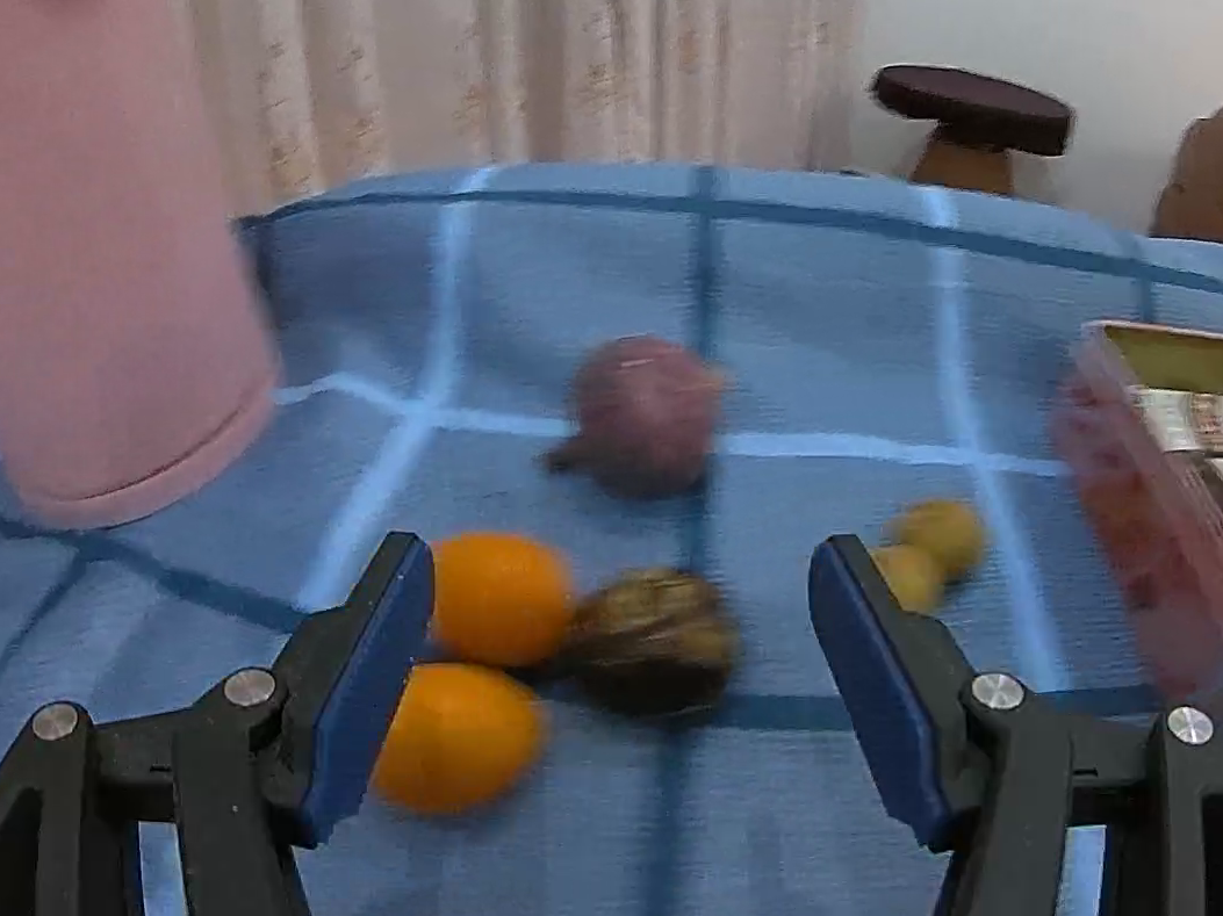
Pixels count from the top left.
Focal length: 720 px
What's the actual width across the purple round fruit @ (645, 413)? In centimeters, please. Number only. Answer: 4.6
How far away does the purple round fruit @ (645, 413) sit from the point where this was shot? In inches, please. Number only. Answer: 8.1
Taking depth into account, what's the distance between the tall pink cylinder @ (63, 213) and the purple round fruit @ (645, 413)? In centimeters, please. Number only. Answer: 19.0
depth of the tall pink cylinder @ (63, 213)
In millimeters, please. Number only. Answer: 166
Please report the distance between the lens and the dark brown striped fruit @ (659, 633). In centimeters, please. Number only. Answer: 15.7
